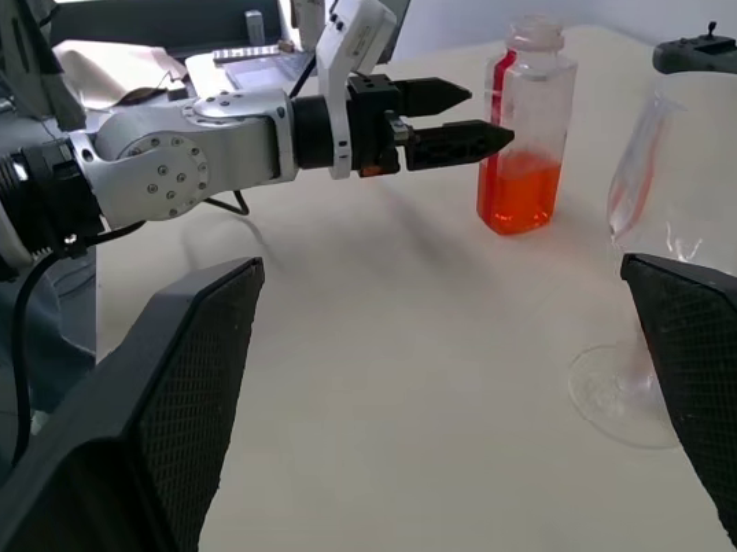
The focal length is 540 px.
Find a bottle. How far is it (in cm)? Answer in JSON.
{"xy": [523, 127], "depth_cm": 36.7}
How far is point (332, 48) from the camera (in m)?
0.328
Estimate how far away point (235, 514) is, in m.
0.243
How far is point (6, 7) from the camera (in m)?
1.278
